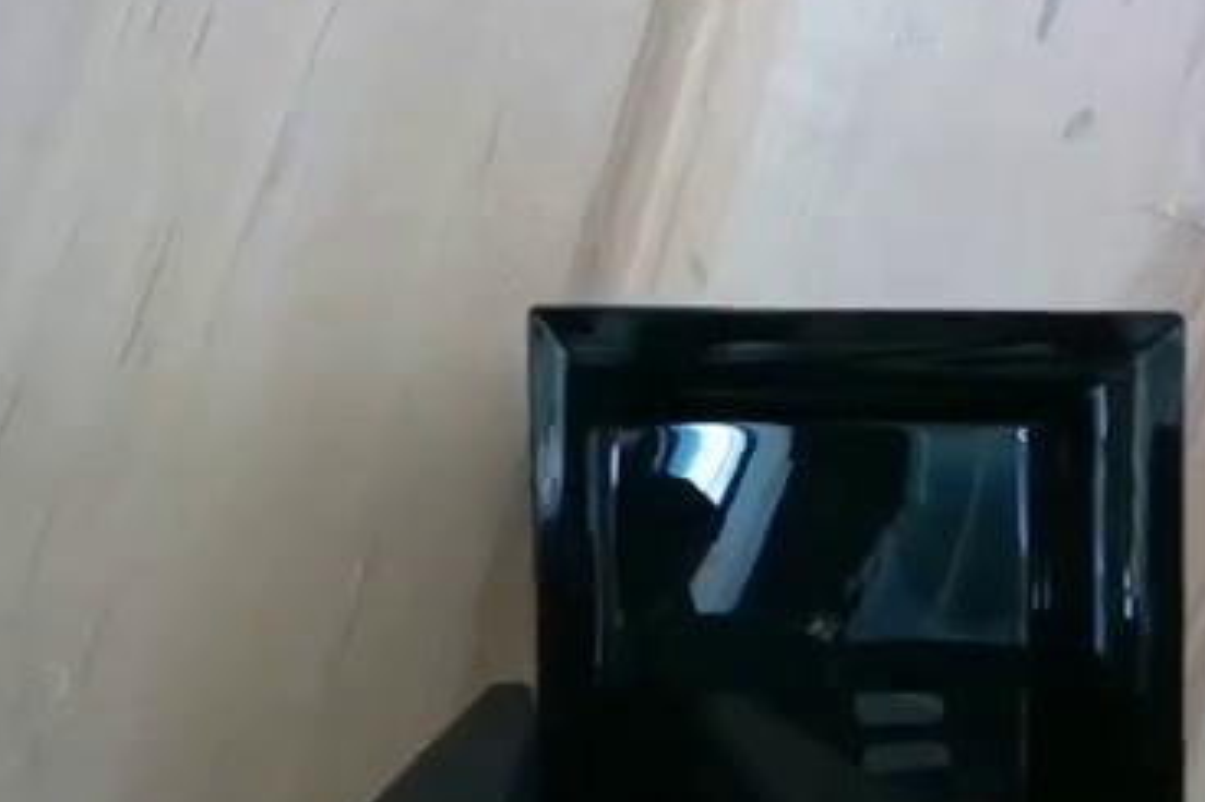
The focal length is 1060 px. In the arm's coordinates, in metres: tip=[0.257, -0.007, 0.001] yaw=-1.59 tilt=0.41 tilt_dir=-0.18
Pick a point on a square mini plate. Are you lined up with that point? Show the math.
Square mini plate: pixel (852, 577)
Where the gripper would land: (630, 739)
Offset right in the image ~ 0.020 m
Offset up in the image ~ 0.016 m
Image right, in the arm's axes = (cos(yaw), sin(yaw)) = (cos(-1.59), sin(-1.59)) = (-0.019, -1.000)
Image up, in the arm's axes = (-sin(yaw), cos(yaw)) = (1.000, -0.019)
Move = offset right * image right + offset up * image up = 0.020 * (-0.019, -1.000) + 0.016 * (1.000, -0.019) = (0.016, -0.020) m
New position = tip + move = (0.257, -0.007) + (0.016, -0.020) = (0.273, -0.027) m
Length of the move = sqrt(0.016**2 + (-0.020)**2) = 0.026 m
Lined up (within 0.02 m)? 0.026 >= 0.02, so no
